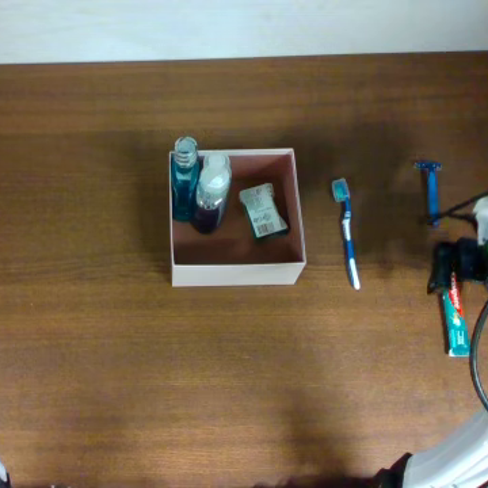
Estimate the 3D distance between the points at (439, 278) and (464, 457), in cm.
28.3
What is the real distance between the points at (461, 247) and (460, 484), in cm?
31.8
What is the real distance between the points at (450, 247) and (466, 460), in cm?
32.8
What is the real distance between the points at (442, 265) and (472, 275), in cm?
4.0
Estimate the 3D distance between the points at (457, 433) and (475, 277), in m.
0.244
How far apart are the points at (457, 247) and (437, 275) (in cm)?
4.6
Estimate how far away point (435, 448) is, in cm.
65.8
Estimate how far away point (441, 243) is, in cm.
83.3
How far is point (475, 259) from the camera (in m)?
0.801
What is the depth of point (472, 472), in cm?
59.5
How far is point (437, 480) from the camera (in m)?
0.631
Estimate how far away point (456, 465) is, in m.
0.603
